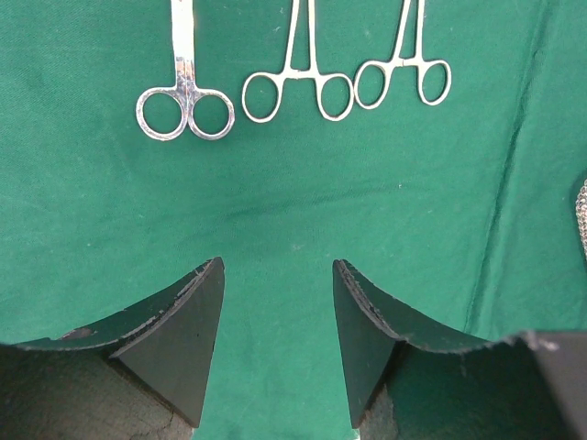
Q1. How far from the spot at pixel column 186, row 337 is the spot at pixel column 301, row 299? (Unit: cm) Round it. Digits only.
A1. 19

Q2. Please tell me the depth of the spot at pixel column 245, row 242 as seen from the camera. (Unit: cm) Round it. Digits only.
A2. 25

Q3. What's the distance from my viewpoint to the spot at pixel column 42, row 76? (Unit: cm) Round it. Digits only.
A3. 18

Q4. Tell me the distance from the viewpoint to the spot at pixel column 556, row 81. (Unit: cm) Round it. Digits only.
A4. 26

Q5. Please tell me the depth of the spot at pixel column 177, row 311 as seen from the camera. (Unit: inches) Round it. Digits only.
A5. 4

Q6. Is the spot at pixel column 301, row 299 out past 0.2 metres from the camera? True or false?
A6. true

